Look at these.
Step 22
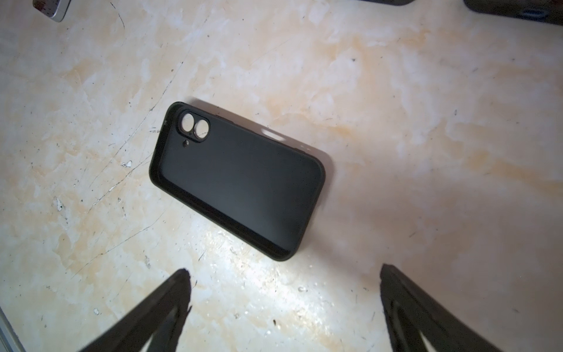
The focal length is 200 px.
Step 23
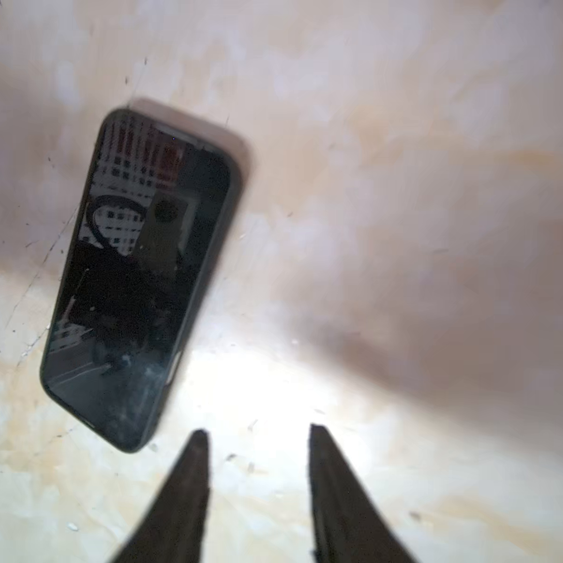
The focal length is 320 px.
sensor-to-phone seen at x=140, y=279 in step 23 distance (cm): 15.3
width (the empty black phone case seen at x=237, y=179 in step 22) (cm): 7.6
